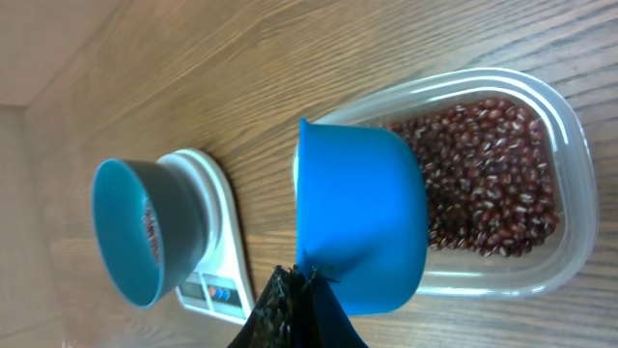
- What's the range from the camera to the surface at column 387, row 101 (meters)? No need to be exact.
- 0.18 m
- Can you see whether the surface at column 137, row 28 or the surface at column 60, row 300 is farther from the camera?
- The surface at column 60, row 300
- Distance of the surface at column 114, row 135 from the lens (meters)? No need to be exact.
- 0.56 m
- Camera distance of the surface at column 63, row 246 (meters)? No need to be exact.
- 0.82 m
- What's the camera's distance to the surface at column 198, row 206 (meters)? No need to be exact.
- 0.35 m
